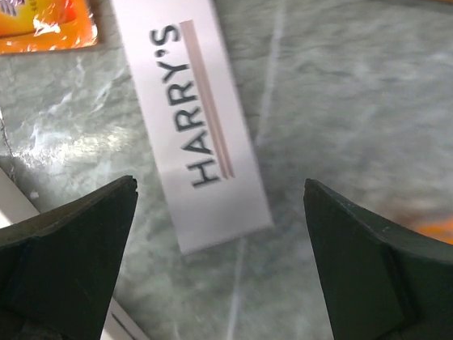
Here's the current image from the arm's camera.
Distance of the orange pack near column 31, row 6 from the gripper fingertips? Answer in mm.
155 mm
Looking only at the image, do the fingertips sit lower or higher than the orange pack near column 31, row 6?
lower
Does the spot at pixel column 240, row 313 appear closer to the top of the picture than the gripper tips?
no
